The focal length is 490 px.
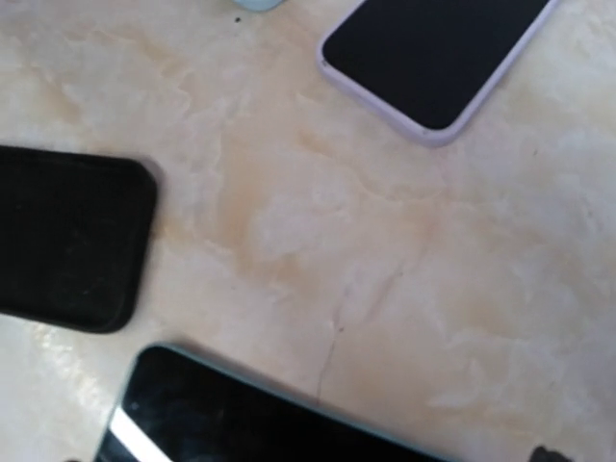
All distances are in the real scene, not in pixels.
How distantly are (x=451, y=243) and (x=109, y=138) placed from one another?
16.2cm

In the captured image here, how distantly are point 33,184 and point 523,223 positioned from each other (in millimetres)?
222

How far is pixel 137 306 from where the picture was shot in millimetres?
198

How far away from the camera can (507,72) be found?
22.0 cm

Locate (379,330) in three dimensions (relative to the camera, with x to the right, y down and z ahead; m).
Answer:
(0.030, 0.039, 0.192)

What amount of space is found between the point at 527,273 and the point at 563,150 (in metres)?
0.062

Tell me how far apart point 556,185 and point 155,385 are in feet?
0.622

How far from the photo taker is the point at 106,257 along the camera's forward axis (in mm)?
200

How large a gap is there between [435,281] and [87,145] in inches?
6.66

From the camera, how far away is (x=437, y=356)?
0.188 meters

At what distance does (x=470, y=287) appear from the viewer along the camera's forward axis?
0.195m

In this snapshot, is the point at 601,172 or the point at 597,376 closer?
the point at 597,376

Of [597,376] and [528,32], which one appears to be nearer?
[597,376]

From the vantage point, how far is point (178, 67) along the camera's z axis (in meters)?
0.227

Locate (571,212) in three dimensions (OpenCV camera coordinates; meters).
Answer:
(0.118, -0.008, 0.201)

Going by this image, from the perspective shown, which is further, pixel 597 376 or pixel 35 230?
pixel 35 230

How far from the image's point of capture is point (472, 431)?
0.180m

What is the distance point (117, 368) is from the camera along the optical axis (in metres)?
0.192

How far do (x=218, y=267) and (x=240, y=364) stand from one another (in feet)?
0.134

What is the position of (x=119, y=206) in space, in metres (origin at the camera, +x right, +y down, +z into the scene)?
(-0.080, -0.011, 0.205)

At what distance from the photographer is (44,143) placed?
221 mm
